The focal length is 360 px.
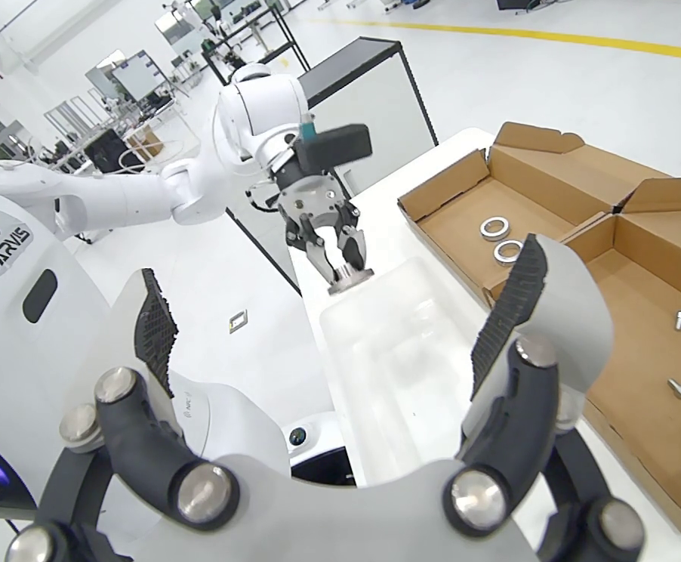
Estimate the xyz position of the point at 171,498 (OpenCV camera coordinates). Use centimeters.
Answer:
(-2.8, 3.5, 6.1)

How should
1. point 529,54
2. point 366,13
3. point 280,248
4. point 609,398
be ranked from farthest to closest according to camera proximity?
point 366,13
point 529,54
point 280,248
point 609,398

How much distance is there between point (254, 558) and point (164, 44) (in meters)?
6.90

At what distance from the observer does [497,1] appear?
3.28 m

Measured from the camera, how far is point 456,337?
56.8cm

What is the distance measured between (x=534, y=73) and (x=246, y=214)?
2310 millimetres

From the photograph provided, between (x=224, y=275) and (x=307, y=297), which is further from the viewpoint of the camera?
(x=224, y=275)

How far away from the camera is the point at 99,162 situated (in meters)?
3.45

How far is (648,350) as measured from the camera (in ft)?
1.40

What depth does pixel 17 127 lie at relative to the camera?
531.9 cm

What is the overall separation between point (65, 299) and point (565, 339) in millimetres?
457

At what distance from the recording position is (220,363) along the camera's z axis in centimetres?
196.2

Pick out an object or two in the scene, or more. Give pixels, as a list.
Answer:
- clear tray (402, 347)

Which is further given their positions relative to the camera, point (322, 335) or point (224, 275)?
point (224, 275)

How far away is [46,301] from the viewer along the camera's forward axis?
1.180 feet

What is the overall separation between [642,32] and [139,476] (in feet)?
10.44

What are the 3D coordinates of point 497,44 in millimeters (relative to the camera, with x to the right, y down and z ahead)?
(1330, -2012, 2845)

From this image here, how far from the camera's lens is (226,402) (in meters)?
0.56
